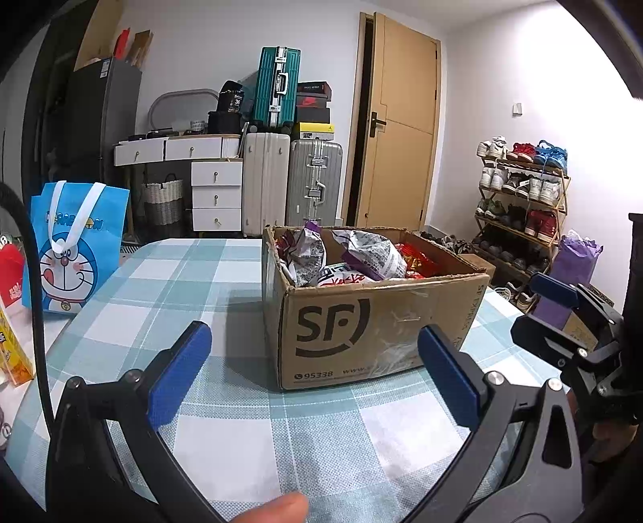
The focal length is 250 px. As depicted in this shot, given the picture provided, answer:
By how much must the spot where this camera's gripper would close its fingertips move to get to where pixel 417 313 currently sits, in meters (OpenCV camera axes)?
(0.099, 0.023, 0.088)

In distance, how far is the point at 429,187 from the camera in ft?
10.236

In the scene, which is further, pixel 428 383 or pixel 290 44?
pixel 290 44

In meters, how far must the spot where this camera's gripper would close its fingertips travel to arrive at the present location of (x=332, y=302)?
0.062

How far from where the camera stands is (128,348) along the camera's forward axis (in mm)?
240

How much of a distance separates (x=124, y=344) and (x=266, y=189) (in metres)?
1.860

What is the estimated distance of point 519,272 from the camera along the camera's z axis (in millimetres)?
1440

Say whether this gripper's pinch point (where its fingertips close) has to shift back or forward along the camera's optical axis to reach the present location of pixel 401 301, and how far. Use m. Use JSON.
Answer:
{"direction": "forward", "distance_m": 0.075}

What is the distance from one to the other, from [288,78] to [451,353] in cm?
224.6

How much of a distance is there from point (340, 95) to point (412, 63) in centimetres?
118.2

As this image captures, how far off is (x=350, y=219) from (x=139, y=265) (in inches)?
114.05

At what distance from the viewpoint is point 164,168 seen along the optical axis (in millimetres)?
1914

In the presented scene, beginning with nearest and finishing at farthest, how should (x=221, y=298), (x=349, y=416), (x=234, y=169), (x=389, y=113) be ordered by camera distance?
(x=349, y=416), (x=221, y=298), (x=234, y=169), (x=389, y=113)

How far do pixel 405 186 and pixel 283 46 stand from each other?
2353 millimetres

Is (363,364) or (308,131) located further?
(308,131)

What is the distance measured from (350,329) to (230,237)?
2108 millimetres

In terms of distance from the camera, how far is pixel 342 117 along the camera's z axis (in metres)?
2.656

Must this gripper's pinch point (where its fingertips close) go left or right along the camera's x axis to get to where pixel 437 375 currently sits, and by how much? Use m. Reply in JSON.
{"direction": "right", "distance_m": 0.047}

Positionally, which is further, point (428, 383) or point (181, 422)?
point (428, 383)

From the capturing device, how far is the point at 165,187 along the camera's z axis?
1830 mm

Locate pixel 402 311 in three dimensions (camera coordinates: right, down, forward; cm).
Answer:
(7.9, 5.3, 21.1)

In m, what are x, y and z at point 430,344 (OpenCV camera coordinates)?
(0.047, 0.037, 0.087)

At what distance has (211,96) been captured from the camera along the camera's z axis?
1.973 meters

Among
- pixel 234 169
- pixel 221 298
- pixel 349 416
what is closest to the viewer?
pixel 349 416

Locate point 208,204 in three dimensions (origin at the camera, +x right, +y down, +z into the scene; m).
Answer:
(-0.913, -0.423, 1.963)

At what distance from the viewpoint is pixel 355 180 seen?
9.878 feet

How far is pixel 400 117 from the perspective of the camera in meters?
2.648
